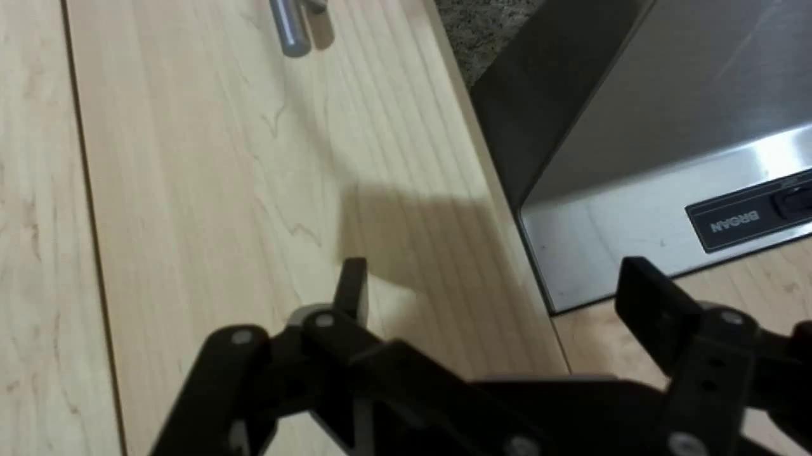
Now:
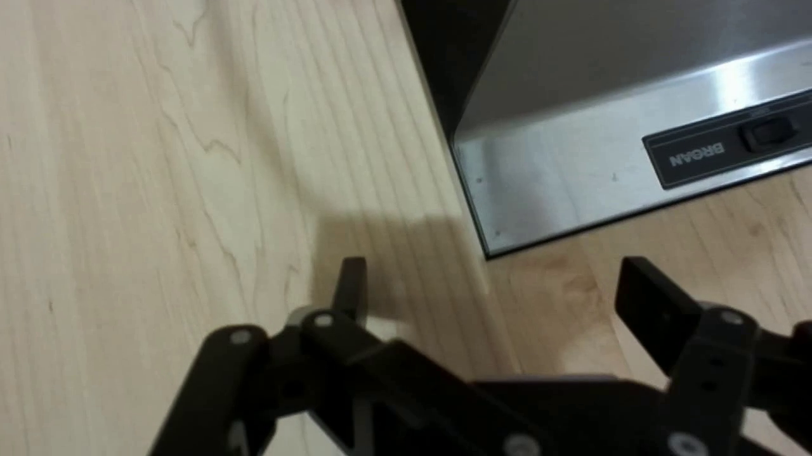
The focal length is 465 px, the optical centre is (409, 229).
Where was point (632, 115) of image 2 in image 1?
[676, 188]
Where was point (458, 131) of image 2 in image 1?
[524, 206]
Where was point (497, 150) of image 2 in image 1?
[558, 221]
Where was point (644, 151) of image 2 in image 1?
[687, 219]
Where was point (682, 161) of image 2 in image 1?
[722, 227]
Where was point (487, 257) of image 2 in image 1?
[551, 313]
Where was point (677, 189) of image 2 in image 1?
[718, 252]
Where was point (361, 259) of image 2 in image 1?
on the gripper
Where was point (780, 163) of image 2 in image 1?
[808, 229]
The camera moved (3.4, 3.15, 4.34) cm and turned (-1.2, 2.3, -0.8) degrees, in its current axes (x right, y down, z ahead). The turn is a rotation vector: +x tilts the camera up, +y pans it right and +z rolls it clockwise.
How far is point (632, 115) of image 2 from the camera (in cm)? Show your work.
Match in image 1: (676, 188)
Lens distortion: small
With the camera's turn undone = (676, 188) rotated by (1.2, -2.3, 0.8) degrees = (653, 183)
Parallax in y = 183 - 115 = 68 px
Pixels from centre = 183 - 229 = -46 px
Depth = (focal length × move down - pixels from centre × move ahead) / parallax = (465 × 3.15 - (-46) × 4.34) / 68 = (1464.75 - (-199.64)) / 68 = 1664.39 / 68 = 24.5 cm
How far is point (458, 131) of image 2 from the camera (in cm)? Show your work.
Match in image 1: (524, 206)
Lens distortion: small
With the camera's turn undone = (524, 206) rotated by (1.2, -2.3, 0.8) degrees = (505, 198)
Parallax in y = 198 - 131 = 67 px
Pixels from centre = 198 - 229 = -31 px
Depth = (focal length × move down - pixels from centre × move ahead) / parallax = (465 × 3.15 - (-31) × 4.34) / 67 = (1464.75 - (-134.54)) / 67 = 1599.29 / 67 = 23.9 cm
